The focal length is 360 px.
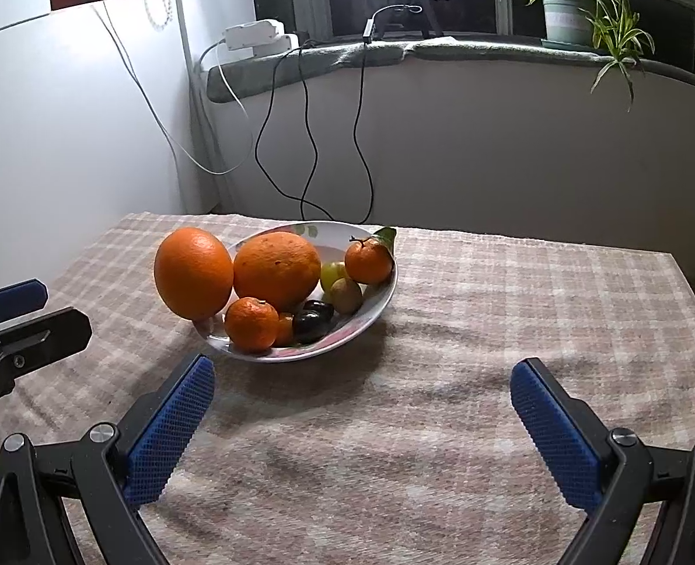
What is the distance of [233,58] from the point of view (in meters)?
0.643

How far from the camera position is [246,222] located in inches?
18.02

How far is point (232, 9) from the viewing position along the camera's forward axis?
68.2 centimetres

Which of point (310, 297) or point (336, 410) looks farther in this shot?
point (310, 297)

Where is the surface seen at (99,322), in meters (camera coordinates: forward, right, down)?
(0.325, -0.272, 0.049)

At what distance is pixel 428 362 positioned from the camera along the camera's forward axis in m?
0.254

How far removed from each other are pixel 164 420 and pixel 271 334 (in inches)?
6.49

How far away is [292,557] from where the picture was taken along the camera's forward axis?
0.153 m

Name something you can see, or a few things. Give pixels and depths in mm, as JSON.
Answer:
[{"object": "big orange", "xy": [193, 270], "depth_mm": 238}, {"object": "flowered plate", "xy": [378, 305], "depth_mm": 264}]

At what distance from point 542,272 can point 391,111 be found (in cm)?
40.7

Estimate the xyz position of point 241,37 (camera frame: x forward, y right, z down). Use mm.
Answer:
(575, -218, -485)

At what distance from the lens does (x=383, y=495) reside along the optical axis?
179 mm

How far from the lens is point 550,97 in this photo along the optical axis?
469mm

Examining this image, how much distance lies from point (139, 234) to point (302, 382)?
381 mm

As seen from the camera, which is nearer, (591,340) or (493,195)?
(591,340)

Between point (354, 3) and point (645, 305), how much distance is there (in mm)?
1398

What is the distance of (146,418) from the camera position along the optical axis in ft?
0.247

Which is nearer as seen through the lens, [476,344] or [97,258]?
[476,344]
